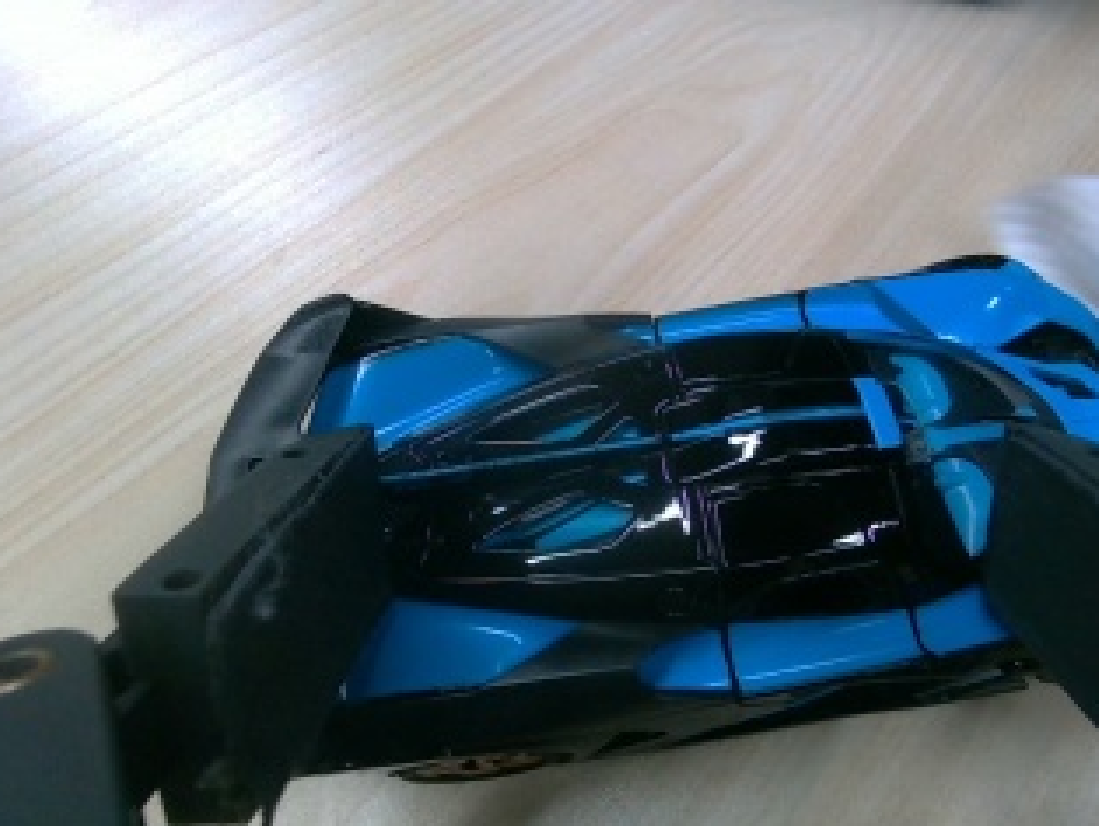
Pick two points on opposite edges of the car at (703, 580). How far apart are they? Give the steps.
Actual span ≈ 5.8 cm
Opposite edges: (687, 314), (714, 737)
Span in pixels = √((714 − 687)² + (737 − 314)²) = 424 px
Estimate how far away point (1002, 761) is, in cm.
11.1
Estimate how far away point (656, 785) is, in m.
0.111
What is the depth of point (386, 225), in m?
0.173
